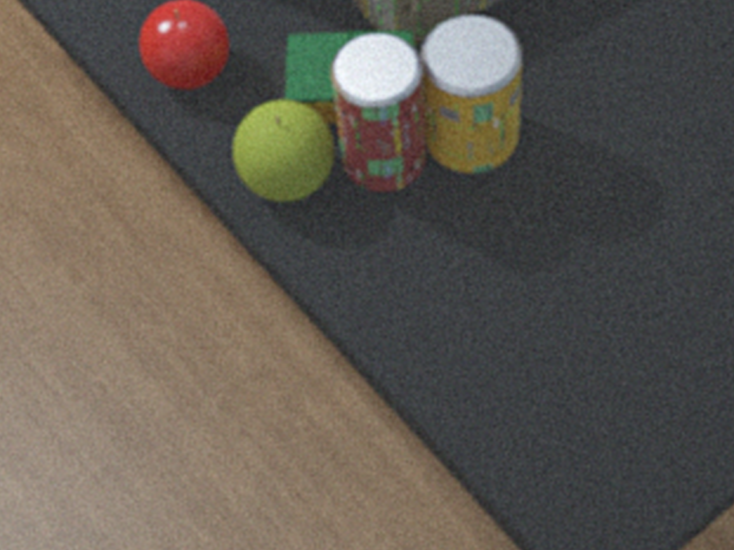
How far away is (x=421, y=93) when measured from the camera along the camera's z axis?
3.713 feet

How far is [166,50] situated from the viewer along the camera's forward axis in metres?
1.217

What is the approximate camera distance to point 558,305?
114.8 centimetres

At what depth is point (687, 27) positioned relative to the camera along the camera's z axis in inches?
49.94

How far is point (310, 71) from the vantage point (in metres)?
1.226

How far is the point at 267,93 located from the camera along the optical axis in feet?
4.139

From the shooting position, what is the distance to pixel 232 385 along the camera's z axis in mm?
2086

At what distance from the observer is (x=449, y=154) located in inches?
46.93

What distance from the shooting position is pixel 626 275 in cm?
115.7
